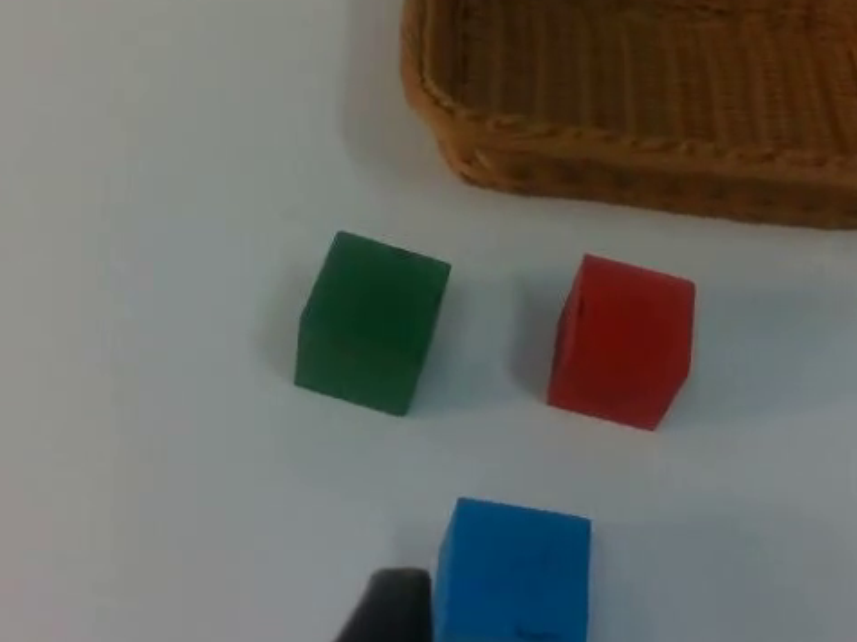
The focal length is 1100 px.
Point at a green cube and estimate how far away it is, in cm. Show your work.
Location: (370, 321)
Edges: (344, 399), (391, 246)
Size in pixels = √((391 - 344)² + (399 - 246)²) = 160 px
True size ≈ 6.7 cm
Depth = focal length × true size / size in pixels = 1100 × 6.7 / 160 = 46.1 cm
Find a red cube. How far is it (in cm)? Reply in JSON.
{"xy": [619, 339], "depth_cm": 44.7}
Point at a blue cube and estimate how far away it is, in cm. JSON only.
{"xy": [511, 592], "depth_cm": 37.9}
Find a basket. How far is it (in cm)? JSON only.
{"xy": [475, 130], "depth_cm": 47.9}
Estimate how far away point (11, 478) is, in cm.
42.4
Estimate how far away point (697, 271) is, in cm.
54.0
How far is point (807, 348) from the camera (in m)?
0.523
